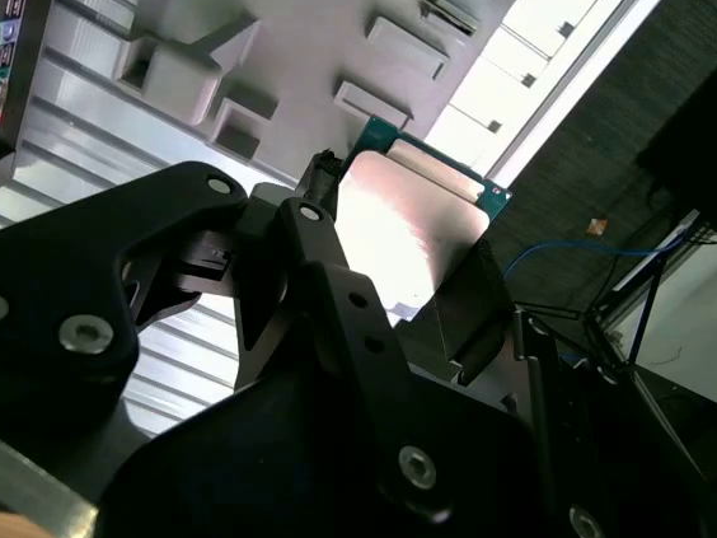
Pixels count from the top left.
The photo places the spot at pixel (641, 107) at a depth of one hundred eighteen centimetres.
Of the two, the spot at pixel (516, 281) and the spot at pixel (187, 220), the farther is the spot at pixel (516, 281).
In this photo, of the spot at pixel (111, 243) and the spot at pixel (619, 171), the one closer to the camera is the spot at pixel (111, 243).
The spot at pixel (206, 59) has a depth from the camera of twenty-two centimetres.
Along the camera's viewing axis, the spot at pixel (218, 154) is thirty-nine centimetres out.
